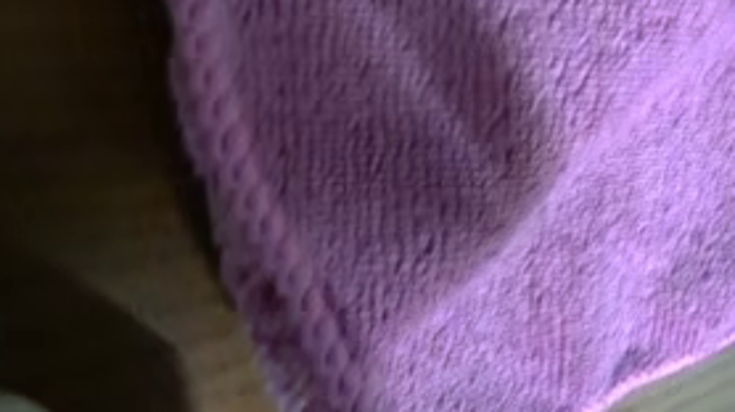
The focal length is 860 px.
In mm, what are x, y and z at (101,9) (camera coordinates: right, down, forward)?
(-26, -19, 88)

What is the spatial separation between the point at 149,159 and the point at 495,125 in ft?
0.152

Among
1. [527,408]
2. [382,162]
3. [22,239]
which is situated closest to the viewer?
[22,239]

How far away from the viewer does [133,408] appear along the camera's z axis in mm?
100

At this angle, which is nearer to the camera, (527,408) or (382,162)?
(382,162)

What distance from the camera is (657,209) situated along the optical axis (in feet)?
0.473

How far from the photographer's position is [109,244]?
9.4cm

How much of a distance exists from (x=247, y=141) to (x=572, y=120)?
0.167ft

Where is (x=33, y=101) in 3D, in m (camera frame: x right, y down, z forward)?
(-0.031, -0.010, 0.086)

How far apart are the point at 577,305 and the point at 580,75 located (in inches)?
1.48

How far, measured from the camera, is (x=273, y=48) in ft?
0.323

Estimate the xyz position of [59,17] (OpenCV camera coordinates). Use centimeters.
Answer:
(-2.9, -1.8, 8.6)

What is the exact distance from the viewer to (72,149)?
89 millimetres

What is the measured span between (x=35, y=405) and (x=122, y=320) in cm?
1.2

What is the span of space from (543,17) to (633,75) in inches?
0.84

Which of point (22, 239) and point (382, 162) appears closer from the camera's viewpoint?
point (22, 239)

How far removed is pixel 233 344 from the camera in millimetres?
106

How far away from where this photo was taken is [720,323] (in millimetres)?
159

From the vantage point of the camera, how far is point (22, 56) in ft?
0.278

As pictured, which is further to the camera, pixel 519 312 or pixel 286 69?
pixel 519 312

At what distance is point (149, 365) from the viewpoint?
0.328 ft

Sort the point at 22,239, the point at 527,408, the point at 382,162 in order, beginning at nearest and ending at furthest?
the point at 22,239
the point at 382,162
the point at 527,408

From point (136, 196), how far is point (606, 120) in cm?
7.1
